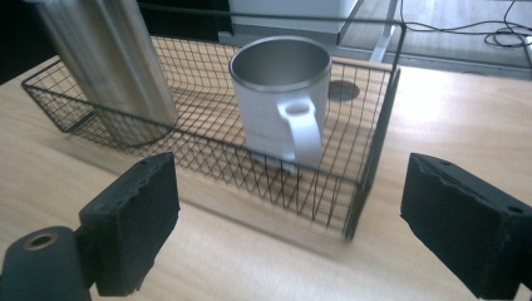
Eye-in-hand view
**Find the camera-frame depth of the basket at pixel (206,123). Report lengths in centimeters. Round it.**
About 34 centimeters

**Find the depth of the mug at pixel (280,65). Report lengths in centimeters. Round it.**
About 27 centimeters

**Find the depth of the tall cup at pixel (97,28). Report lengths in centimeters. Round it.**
About 23 centimeters

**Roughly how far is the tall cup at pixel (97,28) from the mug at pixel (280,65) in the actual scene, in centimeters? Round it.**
About 17 centimeters

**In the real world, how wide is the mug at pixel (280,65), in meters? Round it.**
About 0.07 meters

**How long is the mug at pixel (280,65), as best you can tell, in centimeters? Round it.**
About 11 centimeters

